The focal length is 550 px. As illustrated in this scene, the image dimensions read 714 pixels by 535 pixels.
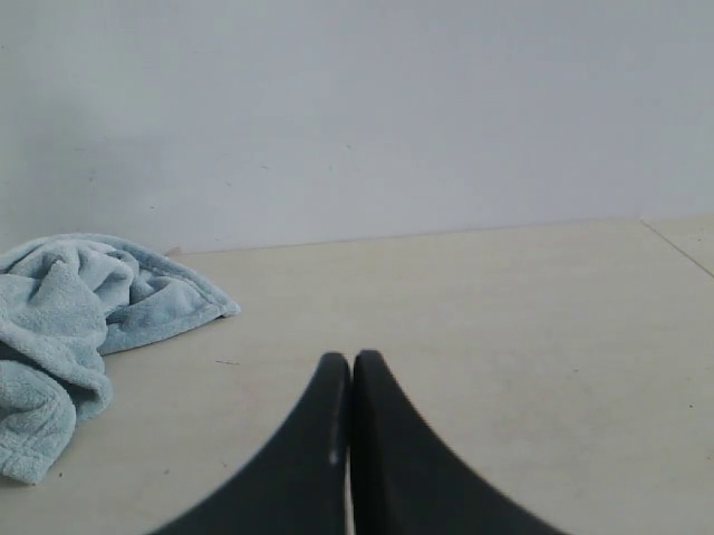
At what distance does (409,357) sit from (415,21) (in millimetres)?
353

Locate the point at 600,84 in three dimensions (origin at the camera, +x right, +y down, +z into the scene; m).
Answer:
(0.274, -0.183, 0.619)

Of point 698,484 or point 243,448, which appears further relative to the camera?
point 243,448

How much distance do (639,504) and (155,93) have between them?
585 millimetres

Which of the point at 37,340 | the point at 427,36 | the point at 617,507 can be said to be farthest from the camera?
the point at 427,36

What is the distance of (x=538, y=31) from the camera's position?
1.941ft

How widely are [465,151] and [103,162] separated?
0.43 m

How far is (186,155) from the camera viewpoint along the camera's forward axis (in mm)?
654

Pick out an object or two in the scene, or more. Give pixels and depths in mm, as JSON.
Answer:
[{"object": "towel", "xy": [66, 300], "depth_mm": 418}]

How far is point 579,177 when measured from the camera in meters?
0.67

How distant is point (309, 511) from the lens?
63 mm

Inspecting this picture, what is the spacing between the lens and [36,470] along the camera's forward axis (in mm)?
383

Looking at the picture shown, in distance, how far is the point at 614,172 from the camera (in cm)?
67.0

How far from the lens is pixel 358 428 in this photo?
3.75 inches

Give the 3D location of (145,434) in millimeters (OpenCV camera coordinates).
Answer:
(-156, 139, 412)

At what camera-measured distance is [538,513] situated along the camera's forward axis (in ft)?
1.06

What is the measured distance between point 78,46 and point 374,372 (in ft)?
2.04

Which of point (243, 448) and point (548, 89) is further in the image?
point (548, 89)
